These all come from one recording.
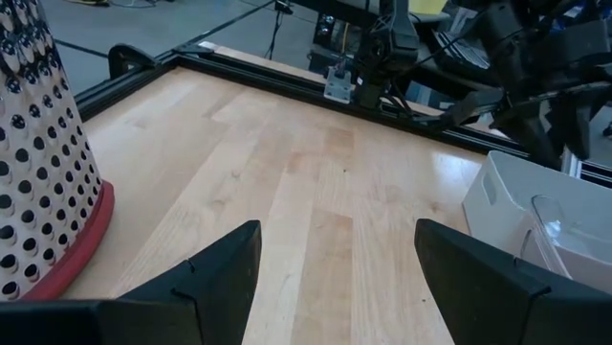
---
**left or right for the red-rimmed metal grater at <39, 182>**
Left

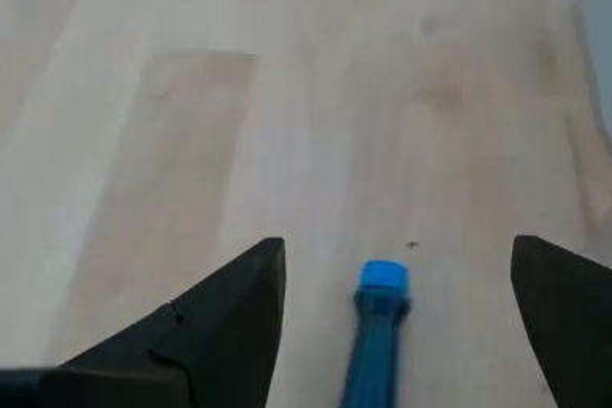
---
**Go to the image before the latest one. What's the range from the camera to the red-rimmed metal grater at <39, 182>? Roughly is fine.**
0.18 meters

